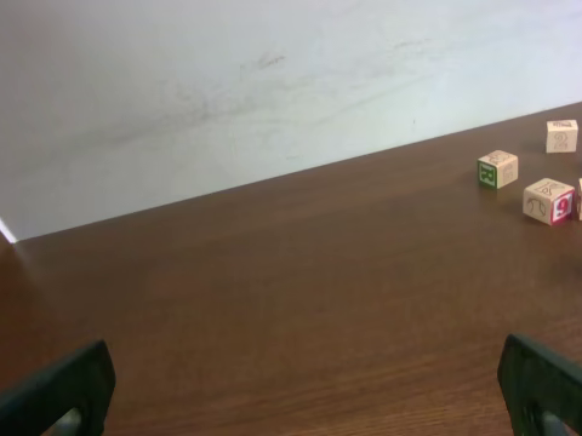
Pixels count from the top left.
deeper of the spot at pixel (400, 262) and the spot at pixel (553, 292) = spot at pixel (400, 262)
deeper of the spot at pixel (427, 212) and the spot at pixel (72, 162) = spot at pixel (72, 162)
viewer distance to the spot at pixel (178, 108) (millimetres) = 587
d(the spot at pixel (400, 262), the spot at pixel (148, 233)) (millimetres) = 384
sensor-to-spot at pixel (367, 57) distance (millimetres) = 544
